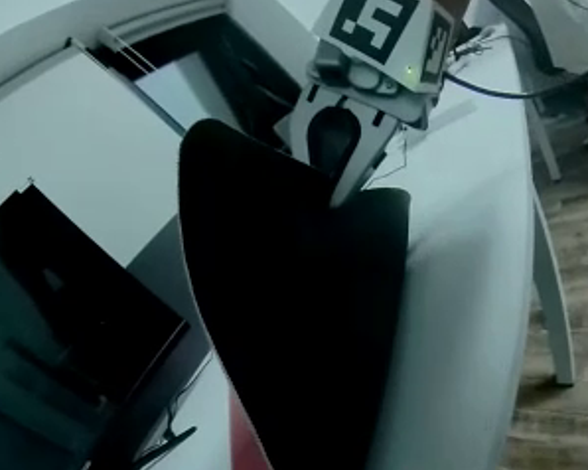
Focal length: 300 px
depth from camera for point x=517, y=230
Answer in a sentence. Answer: Seen from the camera, point x=517, y=230 lies at a depth of 258 millimetres.
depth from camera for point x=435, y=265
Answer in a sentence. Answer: Seen from the camera, point x=435, y=265 lies at a depth of 300 millimetres.
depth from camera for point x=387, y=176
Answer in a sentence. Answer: Seen from the camera, point x=387, y=176 lies at a depth of 642 millimetres.
